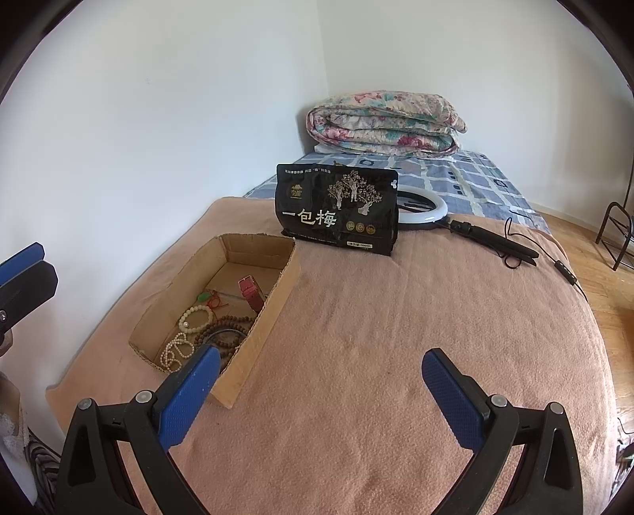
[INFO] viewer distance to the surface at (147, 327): 0.28 meters
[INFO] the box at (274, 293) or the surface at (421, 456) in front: the surface at (421, 456)
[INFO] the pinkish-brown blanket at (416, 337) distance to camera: 0.29 meters
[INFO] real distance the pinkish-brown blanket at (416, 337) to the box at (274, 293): 0.19 meters
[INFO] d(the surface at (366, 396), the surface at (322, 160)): 1.02 meters
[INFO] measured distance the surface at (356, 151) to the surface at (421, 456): 1.17 meters
